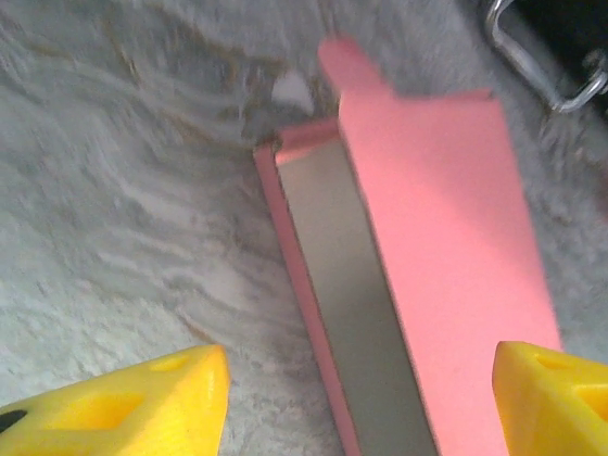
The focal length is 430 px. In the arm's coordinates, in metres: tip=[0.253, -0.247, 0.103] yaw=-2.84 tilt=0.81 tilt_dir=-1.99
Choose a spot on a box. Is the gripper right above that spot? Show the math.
Box: at (456, 271)
Spot straight below the gripper: (224, 319)
Error right in the image ≈ 0.087 m
Error up in the image ≈ 0.019 m
Image right, in the arm's axes = (cos(yaw), sin(yaw)) = (cos(-2.84), sin(-2.84)) = (-0.955, -0.297)
Image up, in the arm's axes = (-sin(yaw), cos(yaw)) = (0.297, -0.955)
Move = error right × image right + error up × image up = 0.087 × (-0.955, -0.297) + 0.019 × (0.297, -0.955) = (-0.077, -0.044) m
Goal = tip + move = (0.253, -0.247) + (-0.077, -0.044) = (0.176, -0.291) m
Length of the move = √((-0.077)² + (-0.044)²) = 0.089 m
Lined up (within 0.02 m)? 0.089 ≥ 0.02, so no
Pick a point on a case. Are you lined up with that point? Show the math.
Case: at (607, 0)
Spot straight below the gripper: (224, 319)
Error right in the image ≈ 0.208 m
Error up in the image ≈ 0.180 m
Image right, in the arm's axes = (cos(yaw), sin(yaw)) = (cos(-2.84), sin(-2.84)) = (-0.955, -0.297)
Image up, in the arm's axes = (-sin(yaw), cos(yaw)) = (0.297, -0.955)
Move = error right × image right + error up × image up = 0.208 × (-0.955, -0.297) + 0.180 × (0.297, -0.955) = (-0.145, -0.234) m
Goal = tip + move = (0.253, -0.247) + (-0.145, -0.234) = (0.108, -0.481) m
Length of the move = √((-0.145)² + (-0.234)²) = 0.275 m
Lined up (within 0.02 m)? 0.275 ≥ 0.02, so no
